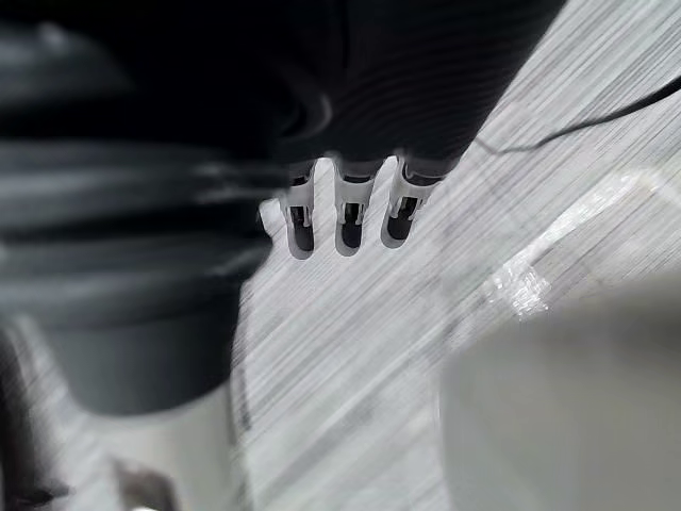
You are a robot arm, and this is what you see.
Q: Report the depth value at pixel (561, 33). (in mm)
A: Pixel (561, 33) sits about 530 millimetres away.
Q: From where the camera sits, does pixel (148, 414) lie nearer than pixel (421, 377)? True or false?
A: true
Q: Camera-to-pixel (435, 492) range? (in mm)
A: It's about 491 millimetres away.
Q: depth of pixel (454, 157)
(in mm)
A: 85 millimetres or so.
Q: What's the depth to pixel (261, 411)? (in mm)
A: Maybe 622 millimetres.
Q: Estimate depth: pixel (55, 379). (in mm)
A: 879 millimetres.
